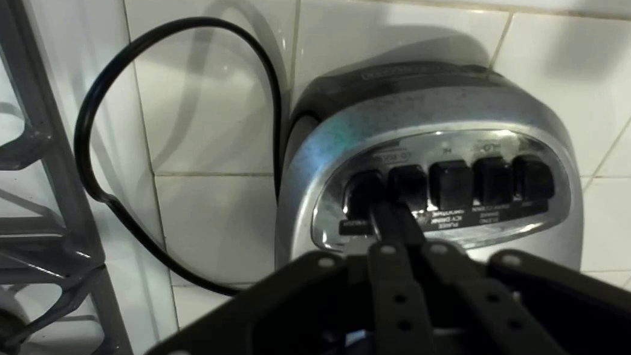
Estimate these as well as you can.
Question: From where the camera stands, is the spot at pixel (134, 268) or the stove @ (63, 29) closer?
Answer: The stove @ (63, 29) is the nearer one.

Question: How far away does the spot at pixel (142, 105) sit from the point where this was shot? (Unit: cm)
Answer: Depth: 24.0 cm.

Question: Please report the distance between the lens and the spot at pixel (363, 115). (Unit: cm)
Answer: Maybe 18.4 cm.

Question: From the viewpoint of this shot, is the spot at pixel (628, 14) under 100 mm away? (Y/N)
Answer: N

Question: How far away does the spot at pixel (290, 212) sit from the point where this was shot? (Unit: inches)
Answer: I'd estimate 7.6 in.

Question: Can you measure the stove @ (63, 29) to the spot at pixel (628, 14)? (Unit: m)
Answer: Around 0.290 m, point to point.

